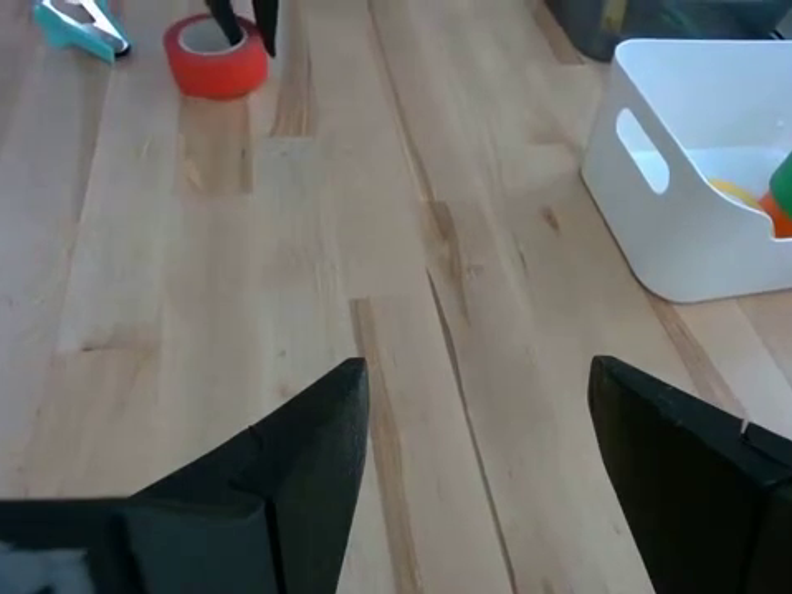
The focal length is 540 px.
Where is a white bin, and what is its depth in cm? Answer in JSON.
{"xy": [729, 100], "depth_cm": 35.9}
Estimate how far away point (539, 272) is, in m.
0.305
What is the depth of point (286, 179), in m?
0.318
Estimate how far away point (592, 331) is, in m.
0.286
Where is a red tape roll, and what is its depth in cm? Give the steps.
Pixel: (219, 68)
Opposite edges: (171, 67), (262, 45)
Size in the image = sqrt((262 - 171)^2 + (67 - 45)^2) = 94 px
Physical size ≈ 5.9 cm
Depth = focal length * physical size / size in the image = 540 * 5.9 / 94 = 33.9 cm
